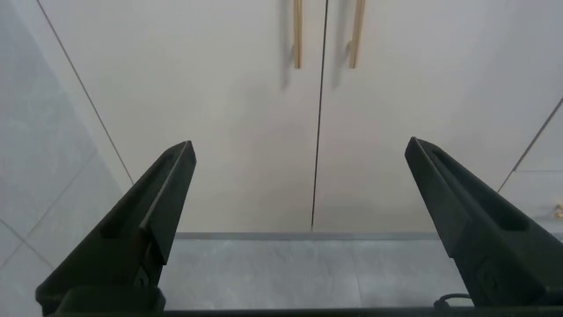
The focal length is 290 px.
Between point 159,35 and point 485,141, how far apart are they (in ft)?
1.972

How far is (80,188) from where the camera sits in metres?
0.531

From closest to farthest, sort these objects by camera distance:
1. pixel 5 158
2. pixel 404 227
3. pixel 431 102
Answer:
pixel 5 158 < pixel 431 102 < pixel 404 227

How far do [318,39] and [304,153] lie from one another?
0.224 meters

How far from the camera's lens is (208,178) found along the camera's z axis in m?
0.626

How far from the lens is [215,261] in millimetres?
845

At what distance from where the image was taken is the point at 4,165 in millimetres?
390

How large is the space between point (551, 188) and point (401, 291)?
0.416 metres

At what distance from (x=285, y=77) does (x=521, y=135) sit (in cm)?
45.8

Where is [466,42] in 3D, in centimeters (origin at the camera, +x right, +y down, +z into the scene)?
(27.4, -17.5, 41.9)

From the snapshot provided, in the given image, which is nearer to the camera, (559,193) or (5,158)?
(5,158)

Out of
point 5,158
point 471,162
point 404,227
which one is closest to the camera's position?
point 5,158

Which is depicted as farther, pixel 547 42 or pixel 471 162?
pixel 471 162

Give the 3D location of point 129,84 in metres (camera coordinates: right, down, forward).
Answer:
(-0.254, -0.128, 0.478)

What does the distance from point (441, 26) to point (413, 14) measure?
4.7cm

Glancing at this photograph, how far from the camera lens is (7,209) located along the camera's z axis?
1.291ft

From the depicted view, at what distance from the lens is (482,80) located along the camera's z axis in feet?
1.505

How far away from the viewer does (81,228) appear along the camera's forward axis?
0.534 metres

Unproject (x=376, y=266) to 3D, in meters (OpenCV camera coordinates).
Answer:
(0.270, 0.299, 0.808)

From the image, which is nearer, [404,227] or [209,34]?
[209,34]

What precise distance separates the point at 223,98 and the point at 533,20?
470 mm

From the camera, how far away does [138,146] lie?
0.569m

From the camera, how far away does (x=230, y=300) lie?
0.754m
